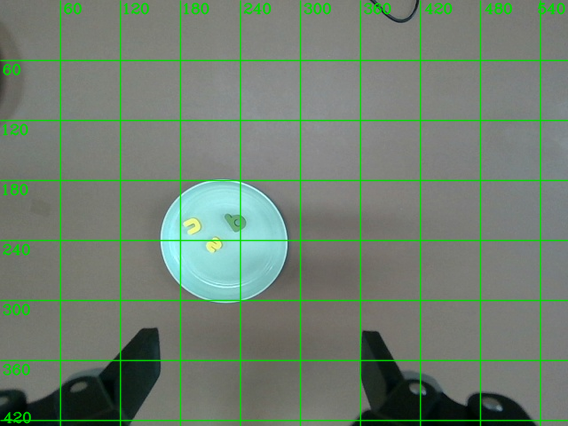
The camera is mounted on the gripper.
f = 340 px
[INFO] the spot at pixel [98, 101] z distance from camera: 52.7 cm
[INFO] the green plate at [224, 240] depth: 55.8 cm
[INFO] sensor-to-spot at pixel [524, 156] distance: 53.8 cm
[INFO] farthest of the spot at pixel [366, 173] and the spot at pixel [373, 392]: the spot at pixel [366, 173]
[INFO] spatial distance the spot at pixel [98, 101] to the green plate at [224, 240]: 29.2 cm
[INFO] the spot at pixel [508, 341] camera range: 58.8 cm
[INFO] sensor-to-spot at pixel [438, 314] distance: 58.1 cm
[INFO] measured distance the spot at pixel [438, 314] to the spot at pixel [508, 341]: 13.4 cm
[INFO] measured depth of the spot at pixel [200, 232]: 55.6 cm
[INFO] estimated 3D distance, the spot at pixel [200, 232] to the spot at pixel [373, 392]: 46.3 cm
